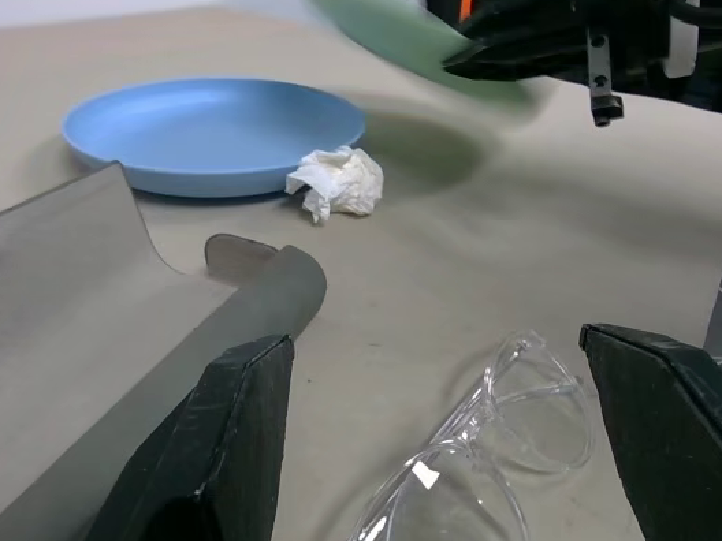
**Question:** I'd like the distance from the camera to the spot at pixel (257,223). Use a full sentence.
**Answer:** The spot at pixel (257,223) lies at roughly 0.268 m from the camera.

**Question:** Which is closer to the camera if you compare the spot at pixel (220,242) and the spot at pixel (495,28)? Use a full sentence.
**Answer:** Measured from the camera, the closer of the spot at pixel (220,242) and the spot at pixel (495,28) is the spot at pixel (220,242).

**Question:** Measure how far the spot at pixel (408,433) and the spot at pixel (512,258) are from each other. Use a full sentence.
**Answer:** In the real scene, the spot at pixel (408,433) and the spot at pixel (512,258) are separated by 0.118 m, point to point.

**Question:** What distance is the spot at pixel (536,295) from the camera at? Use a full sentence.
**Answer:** The depth of the spot at pixel (536,295) is 0.226 m.

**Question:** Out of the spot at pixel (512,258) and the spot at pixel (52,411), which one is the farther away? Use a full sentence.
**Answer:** For the spot at pixel (512,258) versus the spot at pixel (52,411), the deeper object is the spot at pixel (512,258).

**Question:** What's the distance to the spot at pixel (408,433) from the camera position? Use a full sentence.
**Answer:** The spot at pixel (408,433) sits 0.163 m from the camera.

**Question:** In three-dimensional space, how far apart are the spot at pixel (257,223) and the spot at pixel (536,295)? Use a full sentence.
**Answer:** Between the spot at pixel (257,223) and the spot at pixel (536,295), the distance is 0.136 m.

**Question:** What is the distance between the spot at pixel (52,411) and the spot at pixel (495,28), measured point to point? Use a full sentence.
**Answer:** Between the spot at pixel (52,411) and the spot at pixel (495,28), the distance is 0.249 m.

